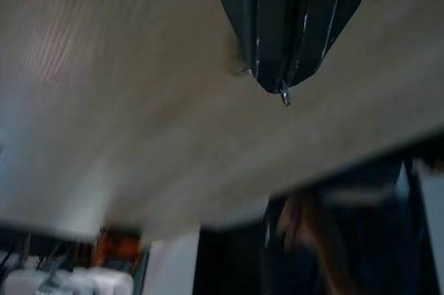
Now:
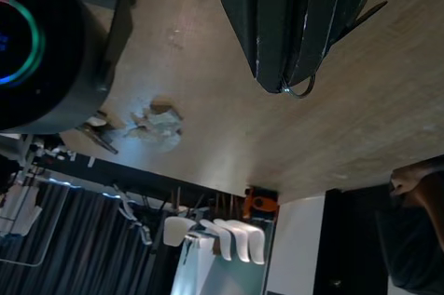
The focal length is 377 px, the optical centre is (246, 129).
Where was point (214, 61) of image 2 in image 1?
[30, 30]
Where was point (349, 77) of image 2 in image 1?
[222, 65]
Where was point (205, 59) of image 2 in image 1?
[16, 24]
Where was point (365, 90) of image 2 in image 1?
[242, 86]
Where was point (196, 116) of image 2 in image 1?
[18, 124]
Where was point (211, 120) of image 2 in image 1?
[42, 130]
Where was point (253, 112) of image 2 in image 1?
[99, 117]
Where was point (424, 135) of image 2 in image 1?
[307, 149]
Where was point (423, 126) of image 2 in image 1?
[307, 137]
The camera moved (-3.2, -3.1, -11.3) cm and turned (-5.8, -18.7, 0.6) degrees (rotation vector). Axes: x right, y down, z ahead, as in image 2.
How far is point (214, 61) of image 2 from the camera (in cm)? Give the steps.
Match in image 1: (30, 30)
Lens distortion: small
With the camera's turn undone = (30, 30) rotated by (5.8, 18.7, -0.6) degrees = (167, 4)
Disparity in y = 4 - 61 = -57 px
Pixels from centre = 4 - 129 = -125 px
Depth = (focal length × move down - pixels from centre × move ahead) / disparity = (377 × (-3.1) - (-125) × (-11.3)) / (-57) = (-1168.7 - 1412.5) / (-57) = -2581.2 / (-57) = 45.3 cm
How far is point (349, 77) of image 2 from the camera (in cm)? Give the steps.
Match in image 1: (222, 65)
Lens distortion: small
With the camera's turn undone = (222, 65) rotated by (5.8, 18.7, -0.6) degrees = (348, 21)
Disparity in y = 21 - 77 = -56 px
Pixels from centre = 21 - 129 = -108 px
Depth = (focal length × move down - pixels from centre × move ahead) / disparity = (377 × (-3.1) - (-108) × (-11.3)) / (-56) = (-1168.7 - 1220.4) / (-56) = -2389.1 / (-56) = 42.7 cm
